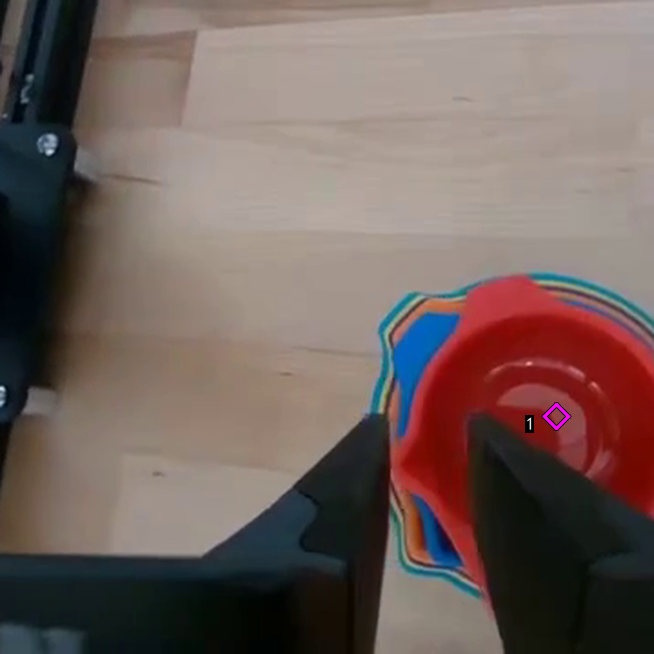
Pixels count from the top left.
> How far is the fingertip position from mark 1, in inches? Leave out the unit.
1.8
